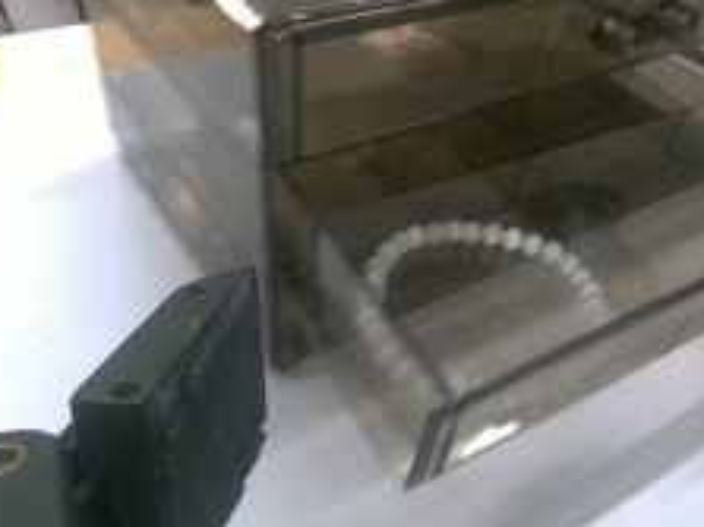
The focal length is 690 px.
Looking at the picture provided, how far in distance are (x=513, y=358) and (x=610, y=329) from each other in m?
0.076

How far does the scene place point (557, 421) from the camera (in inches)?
7.67

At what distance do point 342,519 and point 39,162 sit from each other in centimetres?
19.1

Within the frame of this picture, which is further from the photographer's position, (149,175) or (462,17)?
(149,175)

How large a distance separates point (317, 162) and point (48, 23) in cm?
195.1

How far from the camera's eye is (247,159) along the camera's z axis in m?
0.160

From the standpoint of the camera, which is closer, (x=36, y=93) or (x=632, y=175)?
(x=632, y=175)

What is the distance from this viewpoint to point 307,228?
158 millimetres

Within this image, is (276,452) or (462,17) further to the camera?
(276,452)

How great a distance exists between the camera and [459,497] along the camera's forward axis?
0.176 m

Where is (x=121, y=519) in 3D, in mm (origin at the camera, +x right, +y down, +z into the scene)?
(-23, 26, 71)

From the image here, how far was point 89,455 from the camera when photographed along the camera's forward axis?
7.0 centimetres

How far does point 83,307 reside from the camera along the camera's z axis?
0.732 ft

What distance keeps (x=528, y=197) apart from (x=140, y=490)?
0.167 metres

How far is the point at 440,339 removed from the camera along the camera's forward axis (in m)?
0.217

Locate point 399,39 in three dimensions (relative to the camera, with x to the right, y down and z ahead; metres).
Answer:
(0.011, -0.049, 0.153)

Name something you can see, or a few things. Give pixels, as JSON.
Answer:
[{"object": "white bracelet", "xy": [494, 250]}]

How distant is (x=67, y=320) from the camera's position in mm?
219
